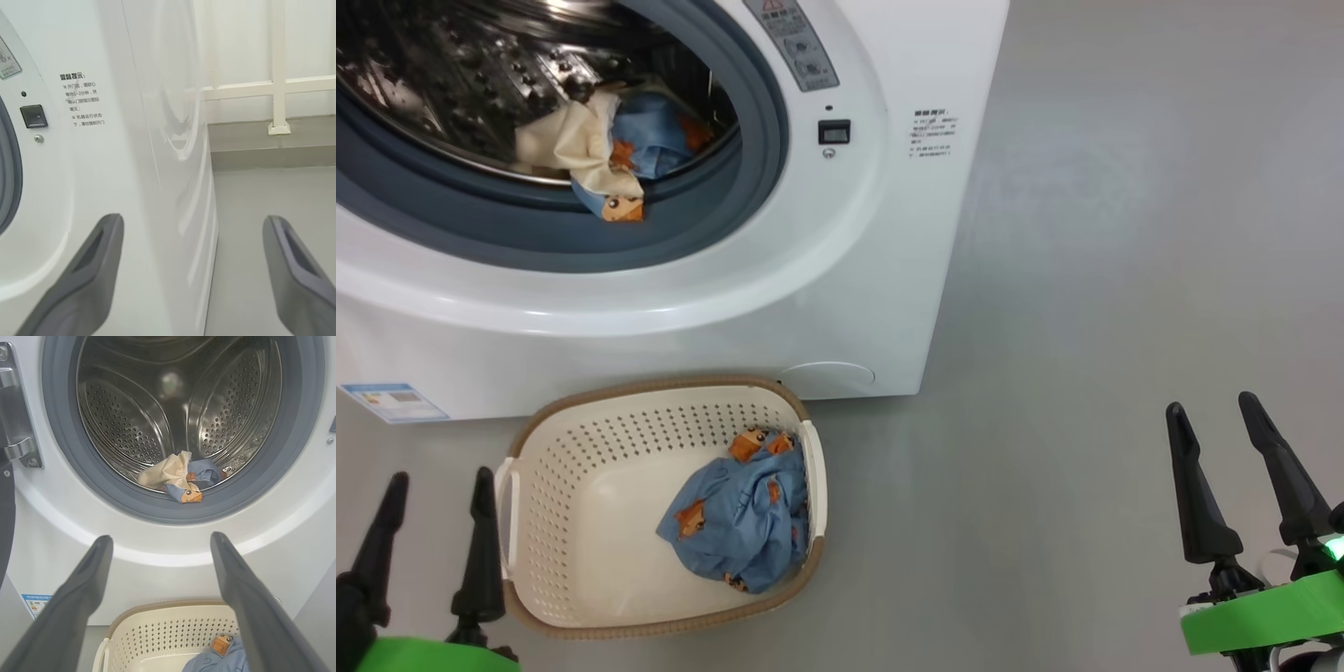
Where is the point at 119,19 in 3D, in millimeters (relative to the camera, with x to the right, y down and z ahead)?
(-41, -127, 319)

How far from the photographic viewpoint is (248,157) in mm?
1187

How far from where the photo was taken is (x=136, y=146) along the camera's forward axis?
1.134ft

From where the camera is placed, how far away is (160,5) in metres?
0.437

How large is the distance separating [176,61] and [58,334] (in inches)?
18.87

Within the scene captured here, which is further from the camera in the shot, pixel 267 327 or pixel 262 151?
pixel 262 151

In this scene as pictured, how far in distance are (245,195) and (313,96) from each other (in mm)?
499

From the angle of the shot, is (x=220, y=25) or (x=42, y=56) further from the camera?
(x=220, y=25)

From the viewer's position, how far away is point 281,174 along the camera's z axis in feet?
3.692

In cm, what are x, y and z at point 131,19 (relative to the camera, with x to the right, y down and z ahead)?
(-3.3, -13.7, 34.5)

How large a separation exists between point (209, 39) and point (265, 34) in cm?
17.8

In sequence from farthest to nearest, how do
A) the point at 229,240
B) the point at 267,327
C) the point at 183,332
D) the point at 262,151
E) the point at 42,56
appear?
1. the point at 262,151
2. the point at 229,240
3. the point at 267,327
4. the point at 183,332
5. the point at 42,56

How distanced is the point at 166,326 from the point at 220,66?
3.259 feet

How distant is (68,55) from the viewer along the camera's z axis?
0.305 m

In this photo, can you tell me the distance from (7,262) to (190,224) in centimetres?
26.8

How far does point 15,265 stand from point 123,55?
315 millimetres

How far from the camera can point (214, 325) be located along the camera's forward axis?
66.0 centimetres

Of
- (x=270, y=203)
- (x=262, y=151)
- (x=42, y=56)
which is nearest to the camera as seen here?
(x=42, y=56)

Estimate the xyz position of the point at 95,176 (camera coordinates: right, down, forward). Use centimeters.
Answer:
(-7.0, 0.9, 35.2)

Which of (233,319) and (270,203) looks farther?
(270,203)

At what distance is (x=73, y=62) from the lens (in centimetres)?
30.7

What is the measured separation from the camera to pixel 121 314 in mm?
440

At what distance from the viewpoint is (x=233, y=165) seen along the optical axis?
3.973 feet
